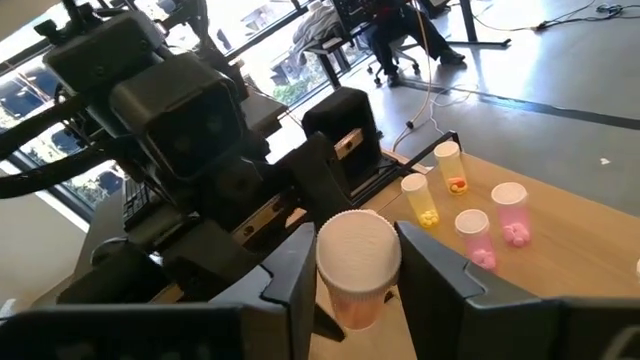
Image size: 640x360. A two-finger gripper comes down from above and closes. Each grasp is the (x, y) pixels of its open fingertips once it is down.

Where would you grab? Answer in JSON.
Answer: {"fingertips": [[450, 249], [507, 238]]}

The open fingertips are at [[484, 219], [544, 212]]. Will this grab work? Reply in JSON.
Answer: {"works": true}

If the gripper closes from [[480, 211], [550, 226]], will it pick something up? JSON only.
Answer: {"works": true}

